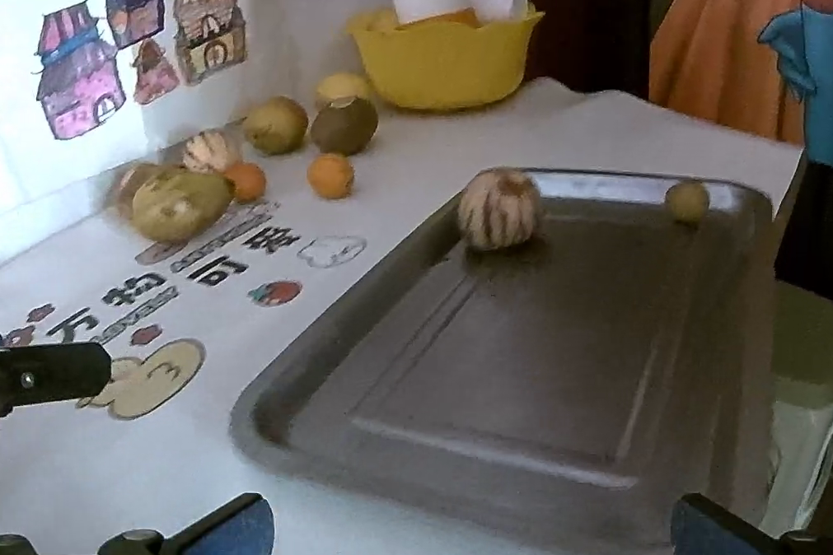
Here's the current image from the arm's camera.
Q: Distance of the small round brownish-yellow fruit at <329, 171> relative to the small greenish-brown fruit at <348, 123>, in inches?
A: about 3.7 in
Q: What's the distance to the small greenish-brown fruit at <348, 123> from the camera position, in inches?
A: about 19.6 in
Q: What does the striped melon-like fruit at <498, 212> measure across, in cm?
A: about 4.7 cm
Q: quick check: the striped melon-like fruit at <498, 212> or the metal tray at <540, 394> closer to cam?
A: the metal tray
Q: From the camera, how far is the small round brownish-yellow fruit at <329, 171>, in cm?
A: about 42.9 cm
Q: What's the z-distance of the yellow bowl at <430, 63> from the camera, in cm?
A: about 54.6 cm
